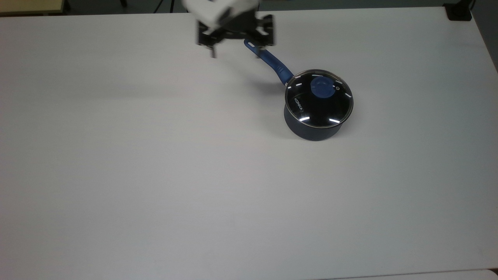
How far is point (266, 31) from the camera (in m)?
0.643
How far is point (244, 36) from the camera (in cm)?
64.5
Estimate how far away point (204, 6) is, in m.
0.518
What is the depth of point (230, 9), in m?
0.533
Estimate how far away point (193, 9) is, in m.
0.523
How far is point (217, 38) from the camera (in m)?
0.652
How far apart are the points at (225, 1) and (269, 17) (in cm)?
14.2
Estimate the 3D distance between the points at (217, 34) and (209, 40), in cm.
2.2
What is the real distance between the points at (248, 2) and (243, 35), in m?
0.101
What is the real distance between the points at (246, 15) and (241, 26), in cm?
2.4
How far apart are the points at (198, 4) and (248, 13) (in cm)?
9.4
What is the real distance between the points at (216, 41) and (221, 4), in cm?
14.5
